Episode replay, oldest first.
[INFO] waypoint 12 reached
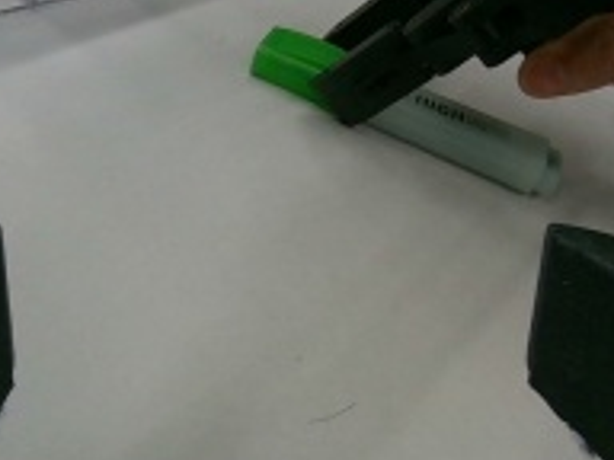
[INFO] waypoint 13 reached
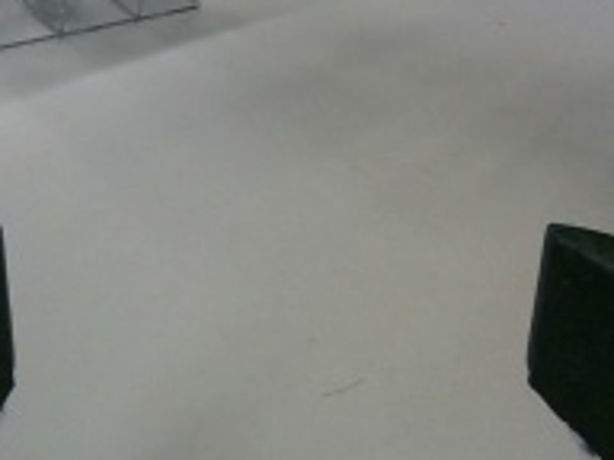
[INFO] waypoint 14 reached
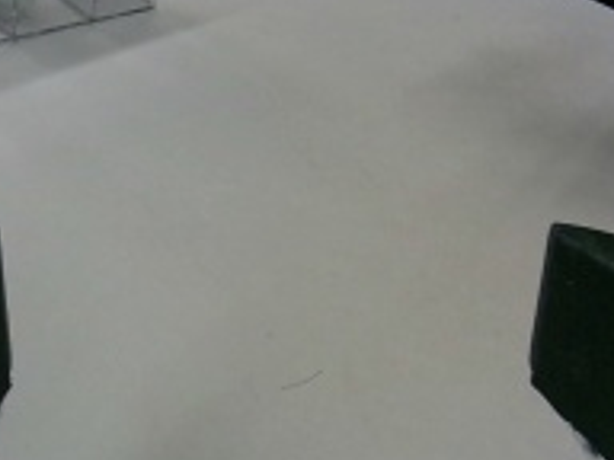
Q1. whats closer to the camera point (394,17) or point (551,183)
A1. point (551,183)

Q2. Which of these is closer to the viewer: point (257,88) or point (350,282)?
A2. point (350,282)

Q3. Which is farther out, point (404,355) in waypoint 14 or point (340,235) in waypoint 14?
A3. point (340,235) in waypoint 14

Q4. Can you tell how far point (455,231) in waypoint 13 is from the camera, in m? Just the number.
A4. 0.275

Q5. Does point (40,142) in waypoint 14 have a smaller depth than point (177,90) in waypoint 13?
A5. yep

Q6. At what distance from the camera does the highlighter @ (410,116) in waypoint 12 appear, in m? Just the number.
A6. 0.265

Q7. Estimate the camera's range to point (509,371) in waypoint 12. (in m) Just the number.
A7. 0.209

